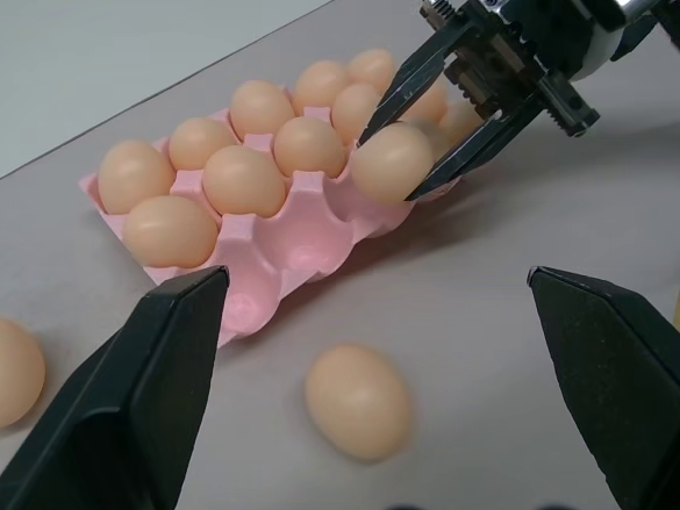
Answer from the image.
- camera to point (635, 306) distance pls
(Unit: inches) A rough figure will do. Digits only.
= 3
- Which one is closer up, point (315, 18) or point (328, 317)?
= point (328, 317)
- point (276, 504) or point (416, 264) nearer to camera
= point (276, 504)
- I want to know how far point (457, 338) is from the camera. (Unit: inches) A rough figure will do. Digits only.
= 9
- How far away from the viewer does point (445, 397) sit (inches)? A rough figure will do. Digits only.
= 8
- Straight-line distance, point (328, 317) to point (416, 264) (inches)? A rough figure will do. Digits only.
= 2
